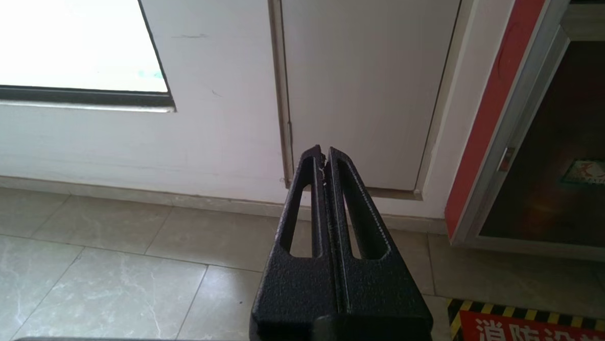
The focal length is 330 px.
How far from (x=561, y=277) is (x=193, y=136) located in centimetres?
149.4

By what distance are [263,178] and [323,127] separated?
35.0 centimetres

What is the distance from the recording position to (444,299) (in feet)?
3.96

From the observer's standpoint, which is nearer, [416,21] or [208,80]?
[416,21]

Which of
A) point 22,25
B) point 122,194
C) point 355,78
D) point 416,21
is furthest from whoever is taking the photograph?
point 122,194

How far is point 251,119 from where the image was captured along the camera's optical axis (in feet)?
3.96

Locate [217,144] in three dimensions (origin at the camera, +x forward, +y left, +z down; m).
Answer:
(1.319, 0.339, -0.106)

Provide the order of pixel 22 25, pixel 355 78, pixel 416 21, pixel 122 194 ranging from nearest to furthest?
1. pixel 416 21
2. pixel 355 78
3. pixel 22 25
4. pixel 122 194

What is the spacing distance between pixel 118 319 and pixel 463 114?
1.39 metres

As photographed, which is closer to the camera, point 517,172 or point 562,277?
point 517,172

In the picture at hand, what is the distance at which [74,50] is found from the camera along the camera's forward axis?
1236 millimetres

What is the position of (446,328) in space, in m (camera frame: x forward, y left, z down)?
(1.131, -0.485, 0.533)

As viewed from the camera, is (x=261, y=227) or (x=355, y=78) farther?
(x=261, y=227)

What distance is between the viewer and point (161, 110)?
125.8 centimetres

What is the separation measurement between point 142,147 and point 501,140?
1.31 metres

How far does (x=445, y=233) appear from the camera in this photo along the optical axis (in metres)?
1.41

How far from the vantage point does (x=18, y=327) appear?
47.02 inches

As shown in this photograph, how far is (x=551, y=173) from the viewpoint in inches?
37.11

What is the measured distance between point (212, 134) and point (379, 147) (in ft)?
2.09

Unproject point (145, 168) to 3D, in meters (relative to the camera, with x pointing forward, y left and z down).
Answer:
(1.484, 0.707, -0.009)

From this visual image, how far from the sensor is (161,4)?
994mm

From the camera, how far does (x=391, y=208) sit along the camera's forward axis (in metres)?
1.39

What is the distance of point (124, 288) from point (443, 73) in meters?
1.39
